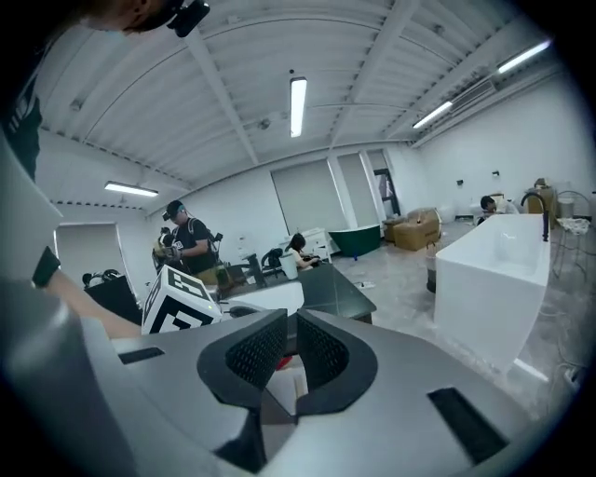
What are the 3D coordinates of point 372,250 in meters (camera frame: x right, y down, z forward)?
(1.806, 0.267, 3.025)

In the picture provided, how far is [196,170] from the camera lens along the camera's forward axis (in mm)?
2604

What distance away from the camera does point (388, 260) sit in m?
2.242

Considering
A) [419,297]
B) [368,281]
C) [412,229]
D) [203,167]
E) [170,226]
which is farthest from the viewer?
[170,226]

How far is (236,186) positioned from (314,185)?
1992mm

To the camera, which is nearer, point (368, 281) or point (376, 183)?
point (368, 281)

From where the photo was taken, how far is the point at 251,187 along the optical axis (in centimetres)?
330.3

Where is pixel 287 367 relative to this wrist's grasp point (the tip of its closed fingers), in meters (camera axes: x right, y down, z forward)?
(-0.051, 0.919, 0.738)

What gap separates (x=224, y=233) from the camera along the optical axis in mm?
3332

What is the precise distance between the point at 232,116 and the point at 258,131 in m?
0.811

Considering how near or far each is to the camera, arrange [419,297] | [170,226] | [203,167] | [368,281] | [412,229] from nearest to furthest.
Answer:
[419,297] → [368,281] → [412,229] → [203,167] → [170,226]

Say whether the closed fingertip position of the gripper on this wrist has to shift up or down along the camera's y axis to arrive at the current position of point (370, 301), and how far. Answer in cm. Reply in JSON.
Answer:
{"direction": "down", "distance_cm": 13.3}

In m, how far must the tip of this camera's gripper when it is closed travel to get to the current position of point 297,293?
0.546

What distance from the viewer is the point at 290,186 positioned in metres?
3.467

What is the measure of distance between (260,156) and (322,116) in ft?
5.440

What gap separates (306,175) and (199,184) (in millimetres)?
2774

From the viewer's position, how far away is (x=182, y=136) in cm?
157.2

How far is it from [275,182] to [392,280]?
10.645 ft

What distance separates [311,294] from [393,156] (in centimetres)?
496.1

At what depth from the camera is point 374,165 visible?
365.0 centimetres

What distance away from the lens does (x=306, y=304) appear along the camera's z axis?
0.474m

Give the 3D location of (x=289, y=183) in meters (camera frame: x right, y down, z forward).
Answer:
(-0.151, -1.395, 3.461)

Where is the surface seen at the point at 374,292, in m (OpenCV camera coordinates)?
(0.973, 0.653, 1.530)

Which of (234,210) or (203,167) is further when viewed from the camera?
(234,210)

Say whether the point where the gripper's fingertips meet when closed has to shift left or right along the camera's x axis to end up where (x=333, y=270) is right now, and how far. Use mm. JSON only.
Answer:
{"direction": "right", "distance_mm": 208}

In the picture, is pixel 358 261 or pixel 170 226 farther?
pixel 170 226

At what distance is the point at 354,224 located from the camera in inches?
138.29
